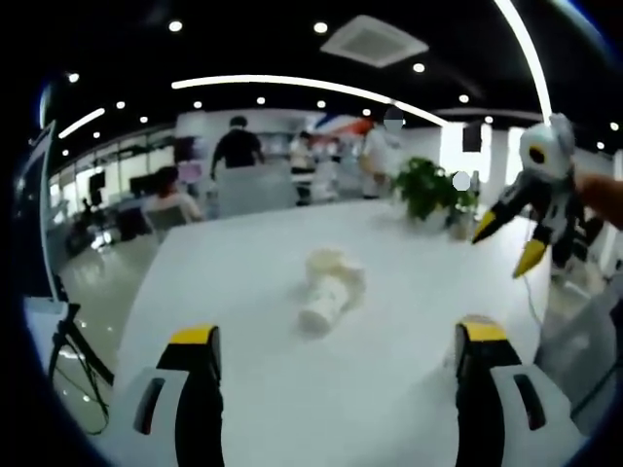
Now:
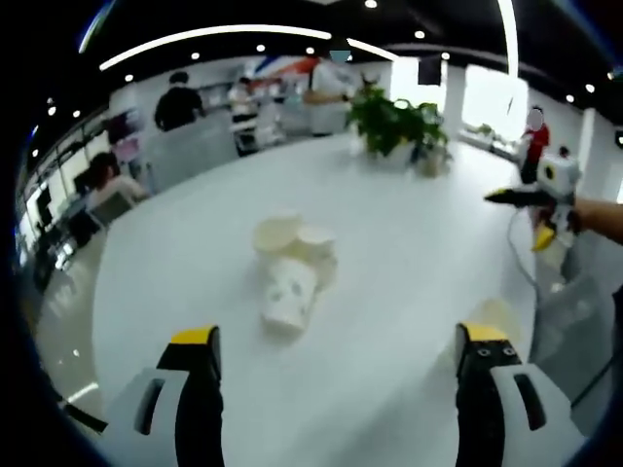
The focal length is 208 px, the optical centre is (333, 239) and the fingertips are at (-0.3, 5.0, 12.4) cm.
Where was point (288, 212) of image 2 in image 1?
[335, 248]
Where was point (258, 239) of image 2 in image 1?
[310, 258]
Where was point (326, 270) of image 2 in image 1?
[356, 293]
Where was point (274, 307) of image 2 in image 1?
[314, 304]
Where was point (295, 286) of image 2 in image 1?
[332, 295]
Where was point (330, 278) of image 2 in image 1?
[358, 300]
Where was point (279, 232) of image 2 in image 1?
[327, 257]
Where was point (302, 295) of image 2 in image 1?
[335, 302]
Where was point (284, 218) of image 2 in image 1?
[332, 251]
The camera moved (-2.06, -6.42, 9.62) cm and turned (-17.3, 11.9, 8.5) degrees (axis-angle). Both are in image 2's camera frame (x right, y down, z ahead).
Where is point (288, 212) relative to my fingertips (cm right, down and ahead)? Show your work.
In image 1: (335, 248)
Lens distortion: small
With the camera's turn undone = (335, 248) rotated by (17.3, -11.9, -8.5) degrees = (287, 186)
Disparity in y = 186 - 212 = -26 px
Pixels from centre = 186 - 239 = -53 px
Depth = (focal length * move down - pixels from centre * move ahead) / disparity = (208 * (-6.42) - (-53) * 9.62) / (-26) = (-1335.36 - (-509.86)) / (-26) = -825.5 / (-26) = 31.8 cm
Right of the camera = (x - centre x) * depth / focal length = (288 - 333) * 31.8 / 208 = -6.9 cm
Down from the camera = (y - centre y) * depth / focal length = (212 - 239) * 31.8 / 208 = -4.1 cm
From the fingertips = (right, down, depth) - fingertips = (-6.9, -4.1, 31.8) - (-0.3, 5.0, 12.4) = (-6.6, -9.1, 19.4) cm
Between the fingers? no
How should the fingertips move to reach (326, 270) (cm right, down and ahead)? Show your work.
In image 1: (356, 293)
Lens distortion: small
With the camera's turn undone = (356, 293) rotated by (17.3, -11.9, -8.5) degrees = (315, 228)
Disparity in y = 228 - 270 = -42 px
Pixels from centre = 228 - 239 = -11 px
Depth = (focal length * move down - pixels from centre * move ahead) / disparity = (208 * (-6.42) - (-11) * 9.62) / (-42) = (-1335.36 - (-105.82)) / (-42) = -1229.54 / (-42) = 29.3 cm
Right of the camera = (x - centre x) * depth / focal length = (326 - 333) * 29.3 / 208 = -1.0 cm
Down from the camera = (y - centre y) * depth / focal length = (270 - 239) * 29.3 / 208 = 4.4 cm
From the fingertips = (right, down, depth) - fingertips = (-1.0, 4.4, 29.3) - (-0.3, 5.0, 12.4) = (-0.7, -0.6, 16.9) cm
Between the fingers? no
